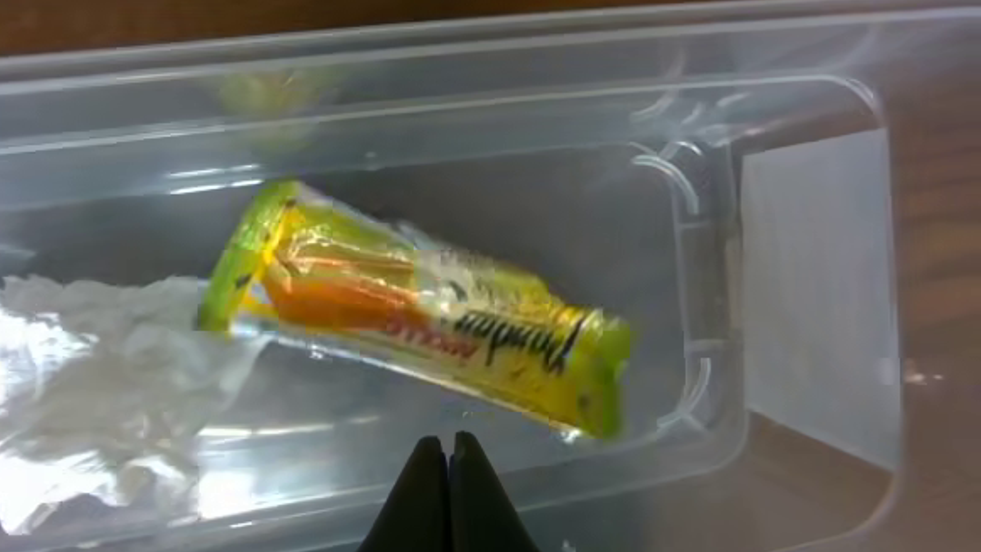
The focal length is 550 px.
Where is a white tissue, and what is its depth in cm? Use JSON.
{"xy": [70, 394], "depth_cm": 13.9}
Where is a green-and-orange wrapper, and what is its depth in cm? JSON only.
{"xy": [426, 309], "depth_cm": 15.8}
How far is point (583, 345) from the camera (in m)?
0.169
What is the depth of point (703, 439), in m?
0.214
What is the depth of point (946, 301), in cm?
22.3
